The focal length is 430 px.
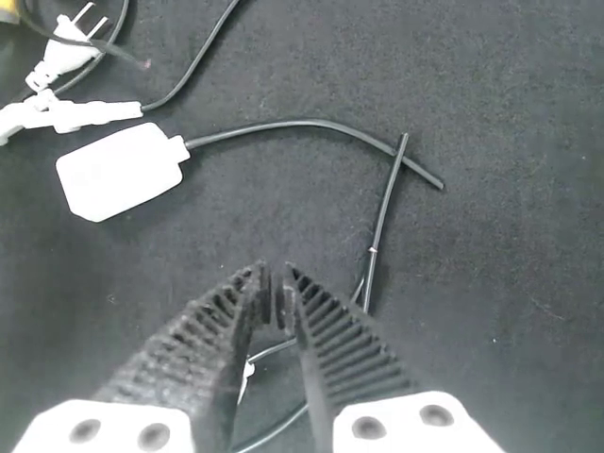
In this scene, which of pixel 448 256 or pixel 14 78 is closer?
pixel 448 256

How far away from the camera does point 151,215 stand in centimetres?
20.6

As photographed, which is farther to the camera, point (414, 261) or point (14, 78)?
point (14, 78)

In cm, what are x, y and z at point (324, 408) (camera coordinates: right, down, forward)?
(0.6, 3.8, 8.6)

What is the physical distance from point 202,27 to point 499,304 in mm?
192

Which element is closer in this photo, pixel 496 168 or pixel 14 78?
pixel 496 168

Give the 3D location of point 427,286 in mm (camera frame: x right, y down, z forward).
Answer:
(58, 29, 189)

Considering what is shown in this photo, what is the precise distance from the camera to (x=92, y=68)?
21.8 centimetres

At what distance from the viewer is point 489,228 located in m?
0.190

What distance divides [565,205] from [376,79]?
0.333ft

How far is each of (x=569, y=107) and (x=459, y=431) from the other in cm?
17.5

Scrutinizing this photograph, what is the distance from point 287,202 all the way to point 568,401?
0.479 feet

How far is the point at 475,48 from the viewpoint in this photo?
0.202 meters

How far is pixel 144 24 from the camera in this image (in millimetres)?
220

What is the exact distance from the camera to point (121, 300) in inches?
7.94

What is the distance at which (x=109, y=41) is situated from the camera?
0.717ft

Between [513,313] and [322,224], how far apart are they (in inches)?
3.57

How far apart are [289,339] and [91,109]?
0.144m

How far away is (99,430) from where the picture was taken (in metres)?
0.074

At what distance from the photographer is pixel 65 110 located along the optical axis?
20.7 centimetres

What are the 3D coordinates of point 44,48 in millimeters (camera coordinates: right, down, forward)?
(-131, -90, 224)
